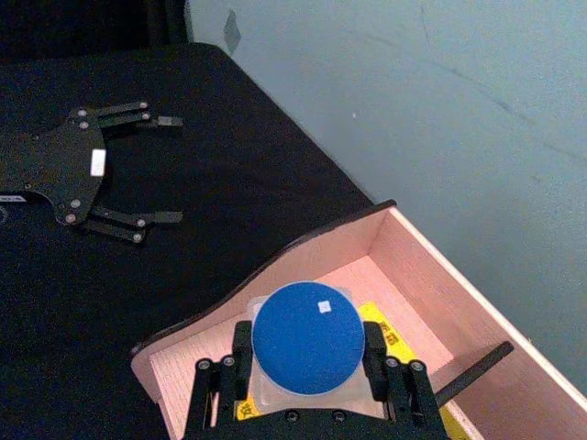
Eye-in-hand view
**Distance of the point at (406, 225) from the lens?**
Somewhere near 23.9 cm.

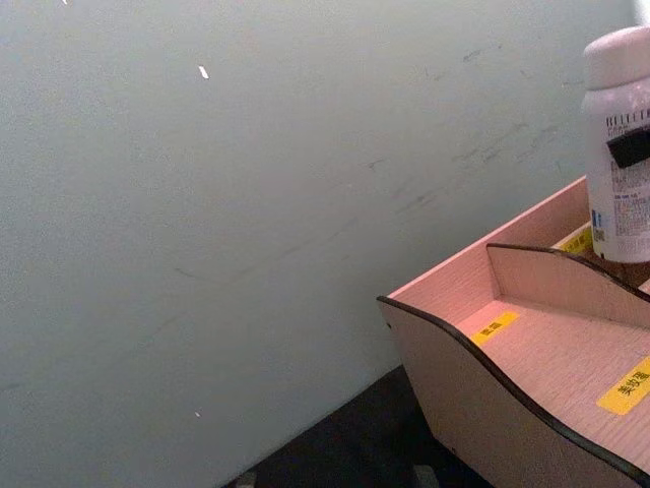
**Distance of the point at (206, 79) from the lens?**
Somewhere near 33.2 cm.

